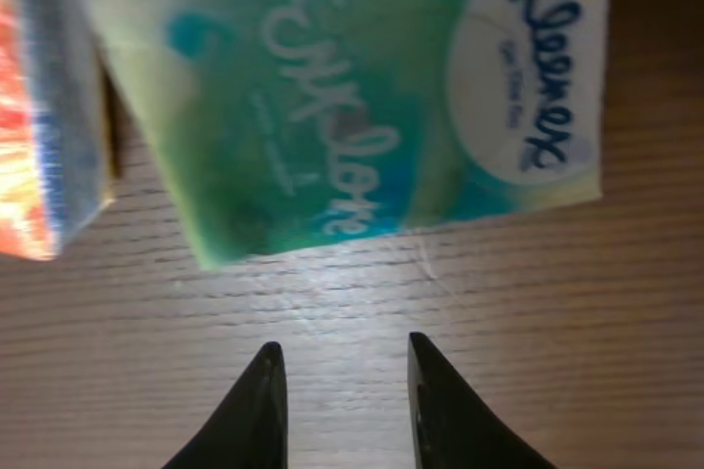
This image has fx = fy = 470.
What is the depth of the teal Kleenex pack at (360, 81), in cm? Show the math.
Physical size ≈ 7.0 cm
Edges: (138, 120), (606, 39)
Size in the image = √((606 − 138)² + (120 − 39)²) = 475 px
Distance from the camera = focal length × physical size ÷ size in the image = 470 × 7.0 ÷ 475 = 6.9 cm
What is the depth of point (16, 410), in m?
0.148
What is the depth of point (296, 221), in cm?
7.8
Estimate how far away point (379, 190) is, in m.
0.075
